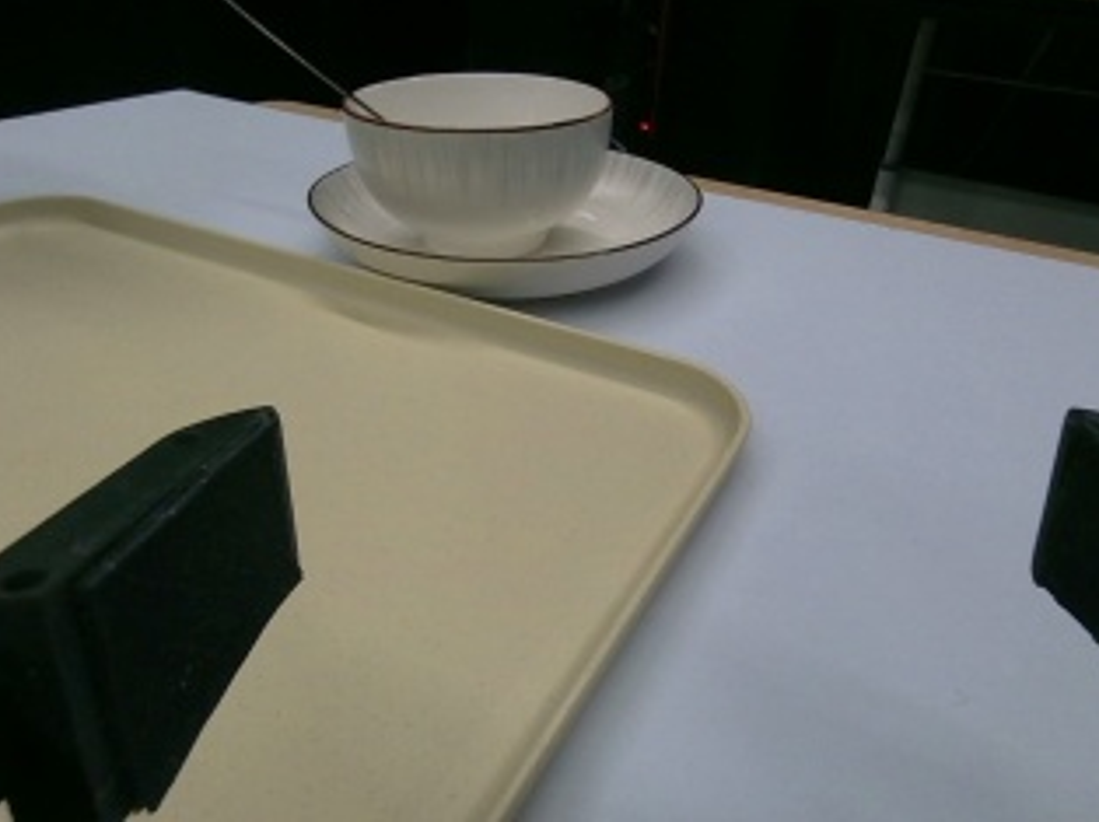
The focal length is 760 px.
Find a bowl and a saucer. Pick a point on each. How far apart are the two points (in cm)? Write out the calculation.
Bowl: pixel (477, 159), depth: about 28.1 cm
Saucer: pixel (572, 267), depth: about 29.2 cm
Difference across the image: about 5.2 cm
Depth difference = 29.2 - 28.1 = 1.1 cm
Straight-line distance = sqrt(difference across the image^2 + depth difference^2) = sqrt(5.2^2 + 1.1^2) = 5.3 cm
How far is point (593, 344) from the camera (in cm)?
26.1
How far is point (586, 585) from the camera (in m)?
0.184
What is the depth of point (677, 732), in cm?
15.5
